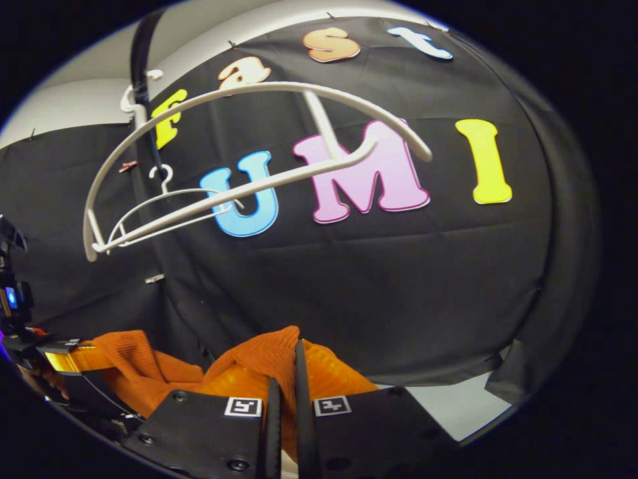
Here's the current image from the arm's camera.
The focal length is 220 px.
- So which is further, pixel (144, 187) or pixel (212, 129)?
= pixel (144, 187)
- Give the pixel coordinates of the black wall cloth.
= (363, 285)
- Nearer to camera: pixel (395, 257), or pixel (227, 230)?
= pixel (395, 257)
